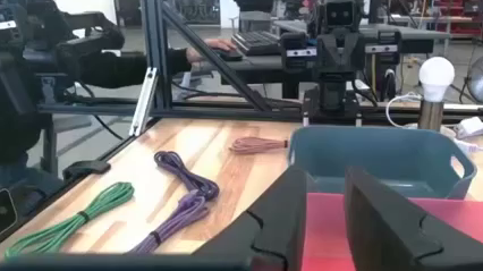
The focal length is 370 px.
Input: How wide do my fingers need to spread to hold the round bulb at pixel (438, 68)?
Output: I'd estimate 5.2 cm.
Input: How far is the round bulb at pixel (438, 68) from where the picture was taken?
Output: Around 61.4 cm.
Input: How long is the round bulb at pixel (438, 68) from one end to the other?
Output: Around 7.5 cm long.
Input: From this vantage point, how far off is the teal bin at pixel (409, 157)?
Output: It's roughly 49.7 cm from the lens.
